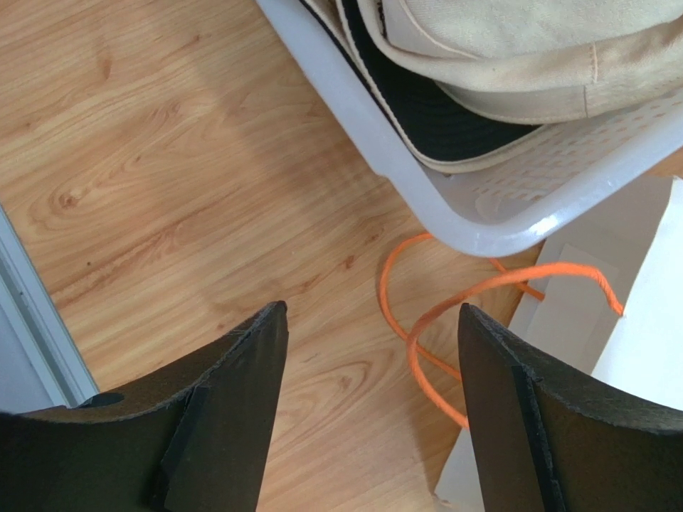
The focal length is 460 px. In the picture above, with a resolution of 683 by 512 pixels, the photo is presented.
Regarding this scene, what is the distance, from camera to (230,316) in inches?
11.88

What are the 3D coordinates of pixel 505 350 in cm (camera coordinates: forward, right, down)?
(9.8, 3.6, 2.1)

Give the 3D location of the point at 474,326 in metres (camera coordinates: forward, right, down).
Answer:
(0.122, 0.036, 0.019)

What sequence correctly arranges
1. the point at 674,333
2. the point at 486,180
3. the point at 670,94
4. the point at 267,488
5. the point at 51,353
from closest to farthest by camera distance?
the point at 674,333, the point at 670,94, the point at 486,180, the point at 267,488, the point at 51,353

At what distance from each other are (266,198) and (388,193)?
0.260ft

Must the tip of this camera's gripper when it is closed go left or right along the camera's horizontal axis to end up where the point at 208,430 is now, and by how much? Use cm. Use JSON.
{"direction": "left", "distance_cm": 3.3}

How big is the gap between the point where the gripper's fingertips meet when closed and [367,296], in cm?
15.3

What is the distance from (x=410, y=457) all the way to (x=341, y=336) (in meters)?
0.093

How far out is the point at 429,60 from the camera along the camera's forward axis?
0.581 ft

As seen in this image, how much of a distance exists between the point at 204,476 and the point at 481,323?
7.4cm

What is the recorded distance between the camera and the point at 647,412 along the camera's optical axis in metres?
0.064

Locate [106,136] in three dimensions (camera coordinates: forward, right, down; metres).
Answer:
(0.304, -0.149, -0.076)

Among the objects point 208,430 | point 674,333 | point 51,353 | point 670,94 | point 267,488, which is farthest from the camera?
point 51,353

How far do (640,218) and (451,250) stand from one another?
0.118 m

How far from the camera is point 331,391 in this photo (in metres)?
0.300

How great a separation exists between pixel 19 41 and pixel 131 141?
9.3cm

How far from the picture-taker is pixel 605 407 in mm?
67

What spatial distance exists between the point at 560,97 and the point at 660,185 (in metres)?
0.065

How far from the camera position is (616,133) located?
0.696 ft

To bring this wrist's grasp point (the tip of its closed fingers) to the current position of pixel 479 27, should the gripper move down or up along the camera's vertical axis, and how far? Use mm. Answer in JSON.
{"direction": "up", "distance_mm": 99}

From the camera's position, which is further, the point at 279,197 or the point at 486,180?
the point at 279,197

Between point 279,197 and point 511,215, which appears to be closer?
point 511,215

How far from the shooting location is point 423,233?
30.0 cm

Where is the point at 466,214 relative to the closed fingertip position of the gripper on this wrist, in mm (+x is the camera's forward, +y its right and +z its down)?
(59, 47, -39)

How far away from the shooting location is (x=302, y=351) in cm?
30.1

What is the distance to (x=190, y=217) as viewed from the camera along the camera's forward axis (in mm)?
303

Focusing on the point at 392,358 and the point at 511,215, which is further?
the point at 392,358
